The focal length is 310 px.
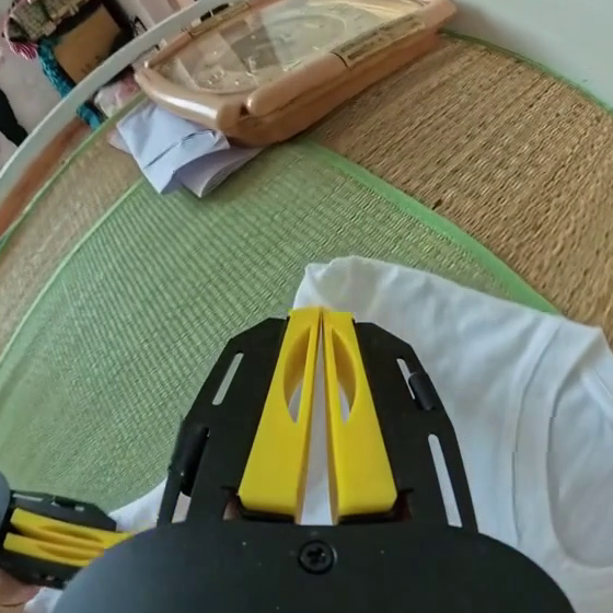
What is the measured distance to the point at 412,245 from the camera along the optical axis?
20.2 centimetres

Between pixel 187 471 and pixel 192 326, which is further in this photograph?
pixel 192 326

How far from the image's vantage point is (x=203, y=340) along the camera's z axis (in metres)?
0.22

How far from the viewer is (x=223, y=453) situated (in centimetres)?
6.5

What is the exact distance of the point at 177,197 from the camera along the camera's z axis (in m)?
0.29

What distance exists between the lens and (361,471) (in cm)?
6.2

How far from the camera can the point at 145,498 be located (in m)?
0.19

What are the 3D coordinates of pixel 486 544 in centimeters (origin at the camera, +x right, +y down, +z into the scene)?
(3.4, 4.5, 4.1)

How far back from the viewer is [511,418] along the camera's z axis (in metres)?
0.14

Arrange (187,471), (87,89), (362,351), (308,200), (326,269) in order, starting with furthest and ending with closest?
(87,89) → (308,200) → (326,269) → (362,351) → (187,471)

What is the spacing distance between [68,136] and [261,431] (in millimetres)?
2754

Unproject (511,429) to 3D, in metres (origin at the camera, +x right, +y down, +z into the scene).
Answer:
(0.117, 0.069, 0.142)

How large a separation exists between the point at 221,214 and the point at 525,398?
10.69 inches

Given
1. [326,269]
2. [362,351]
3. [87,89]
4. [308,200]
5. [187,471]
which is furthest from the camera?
[87,89]

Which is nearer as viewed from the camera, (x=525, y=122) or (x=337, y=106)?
(x=525, y=122)

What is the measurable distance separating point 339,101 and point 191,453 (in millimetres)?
307

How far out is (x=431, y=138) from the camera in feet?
0.75

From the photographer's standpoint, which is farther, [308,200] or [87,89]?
[87,89]

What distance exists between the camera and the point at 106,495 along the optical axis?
0.20 meters

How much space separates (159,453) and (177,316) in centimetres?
10.9

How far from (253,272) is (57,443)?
272 millimetres

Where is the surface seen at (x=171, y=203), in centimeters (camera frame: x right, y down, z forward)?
(-14.0, -10.7, 29.2)

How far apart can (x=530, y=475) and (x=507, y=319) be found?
94 mm
